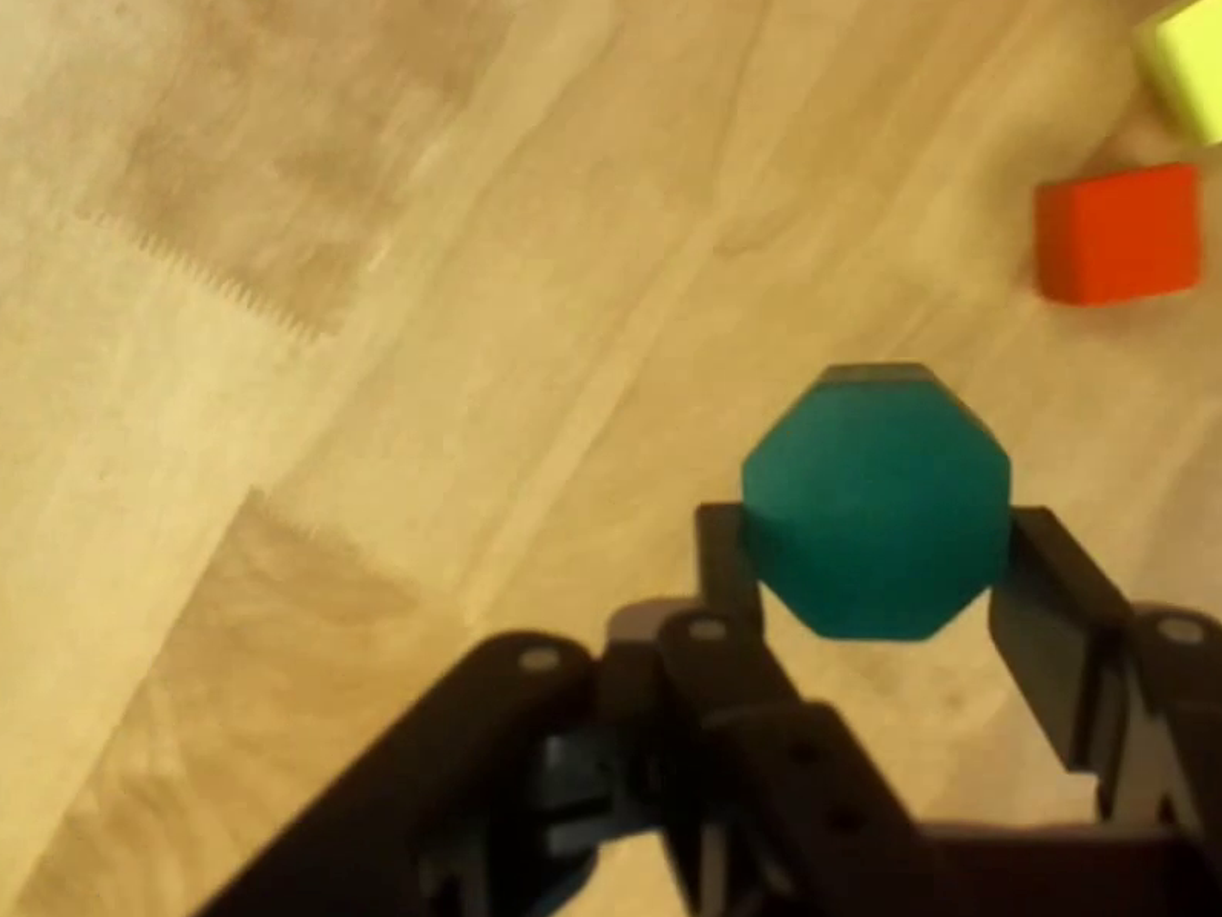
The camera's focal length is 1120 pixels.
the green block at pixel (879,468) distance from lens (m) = 0.153
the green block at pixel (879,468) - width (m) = 0.037
